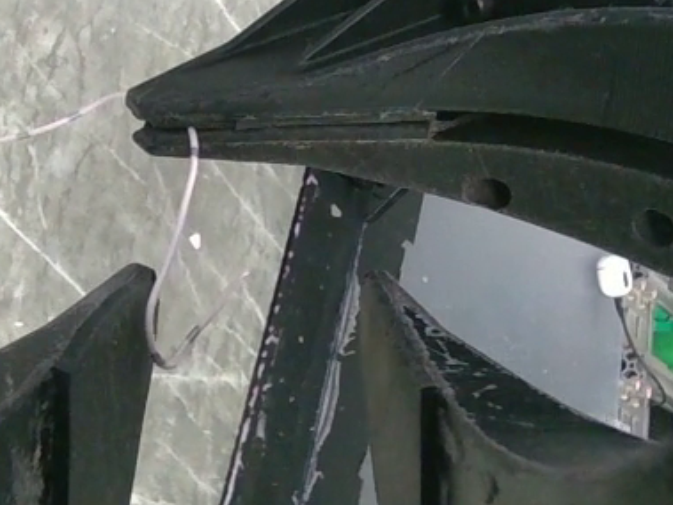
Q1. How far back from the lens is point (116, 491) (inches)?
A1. ~4.5 inches

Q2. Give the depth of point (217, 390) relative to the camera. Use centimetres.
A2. ~49.2 centimetres

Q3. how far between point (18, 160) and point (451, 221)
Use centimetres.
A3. ~39.0 centimetres

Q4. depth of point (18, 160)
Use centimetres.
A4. ~40.8 centimetres

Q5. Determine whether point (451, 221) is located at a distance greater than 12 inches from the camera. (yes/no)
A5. yes

